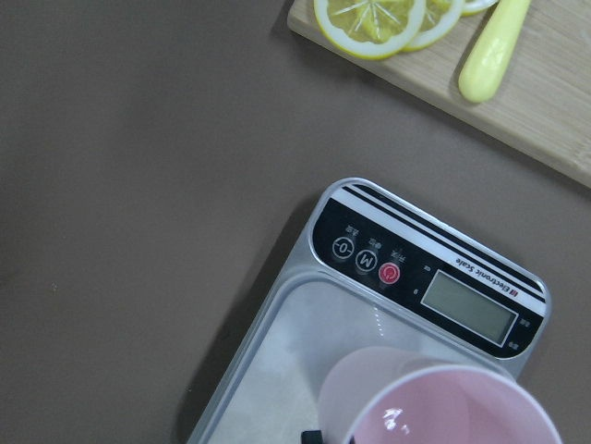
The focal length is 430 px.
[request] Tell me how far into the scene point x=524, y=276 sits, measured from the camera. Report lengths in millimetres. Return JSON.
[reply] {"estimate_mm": 242}
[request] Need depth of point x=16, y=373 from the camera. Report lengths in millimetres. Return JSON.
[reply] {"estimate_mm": 243}
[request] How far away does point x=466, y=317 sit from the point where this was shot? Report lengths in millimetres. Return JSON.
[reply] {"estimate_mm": 239}
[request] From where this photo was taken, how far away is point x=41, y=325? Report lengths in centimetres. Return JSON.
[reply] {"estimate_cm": 24.3}
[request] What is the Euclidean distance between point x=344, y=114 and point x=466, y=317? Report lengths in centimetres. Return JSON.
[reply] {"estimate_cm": 13.4}
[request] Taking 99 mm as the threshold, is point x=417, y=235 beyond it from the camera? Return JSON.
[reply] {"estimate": true}
